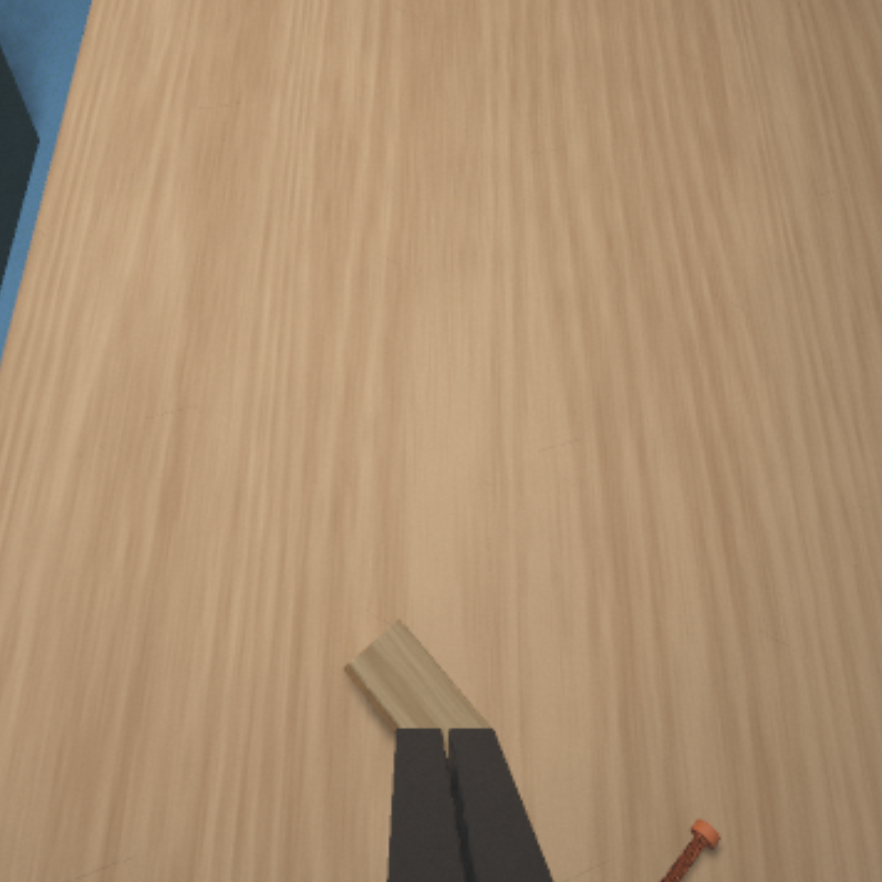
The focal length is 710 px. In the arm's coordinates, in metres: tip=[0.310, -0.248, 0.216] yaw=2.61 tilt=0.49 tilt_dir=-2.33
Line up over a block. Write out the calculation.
Block: at (410, 685)
Spot straight below the gripper: (346, 747)
Offset right in the image: about 0.023 m
Offset up in the image: about 0.025 m
Image right, in the arm's axes = (cos(yaw), sin(yaw)) = (cos(2.61), sin(2.61)) = (-0.862, 0.507)
Image up, in the arm's axes = (-sin(yaw), cos(yaw)) = (-0.507, -0.862)
Move = offset right * image right + offset up * image up = 0.023 * (-0.862, 0.507) + 0.025 * (-0.507, -0.862) = (-0.033, -0.010) m
Goal = tip + move = (0.310, -0.248) + (-0.033, -0.010) = (0.277, -0.258) m
Distance to move = sqrt((-0.033)^2 + (-0.010)^2) = 0.034 m
Lined up to begin with (within 0.02 m)? 0.034 >= 0.02, so no
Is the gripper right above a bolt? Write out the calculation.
Bolt: at (685, 860)
Spot straight below the gripper: (346, 747)
Offset right in the image: about 0.147 m
Offset up in the image: about -0.043 m
Image right, in the arm's axes = (cos(yaw), sin(yaw)) = (cos(2.61), sin(2.61)) = (-0.862, 0.507)
Image up, in the arm's axes = (-sin(yaw), cos(yaw)) = (-0.507, -0.862)
Move = offset right * image right + offset up * image up = 0.147 * (-0.862, 0.507) + (-0.043) * (-0.507, -0.862) = (-0.105, 0.112) m
Goal = tip + move = (0.310, -0.248) + (-0.105, 0.112) = (0.205, -0.136) m
Distance to move = sqrt((-0.105)^2 + 0.112^2) = 0.154 m
Lined up (within 0.02 m)? 0.154 >= 0.02, so no
